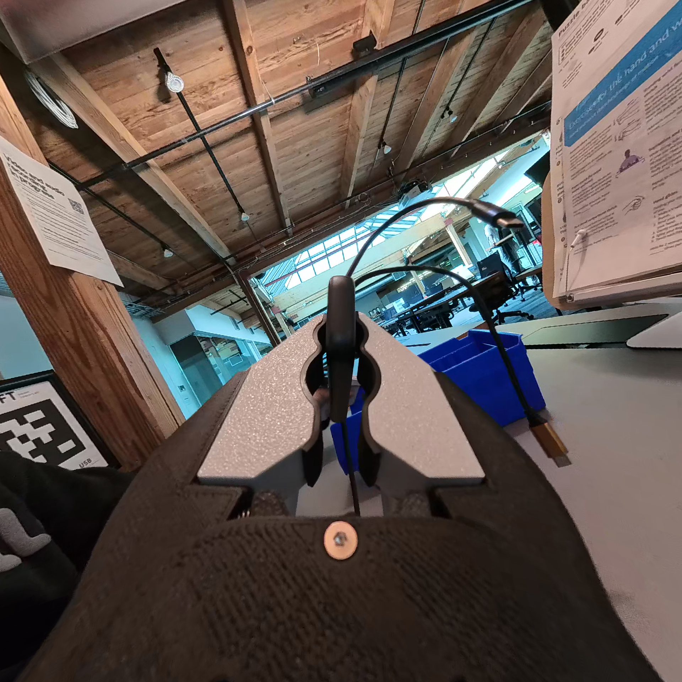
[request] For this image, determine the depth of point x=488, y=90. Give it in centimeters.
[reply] 448.5 cm
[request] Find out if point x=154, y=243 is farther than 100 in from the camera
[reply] yes
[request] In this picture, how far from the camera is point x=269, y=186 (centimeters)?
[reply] 421.1 cm
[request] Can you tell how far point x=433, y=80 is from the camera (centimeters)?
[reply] 381.0 cm
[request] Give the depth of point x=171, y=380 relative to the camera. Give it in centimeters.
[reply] 489.8 cm
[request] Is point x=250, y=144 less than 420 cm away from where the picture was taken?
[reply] yes
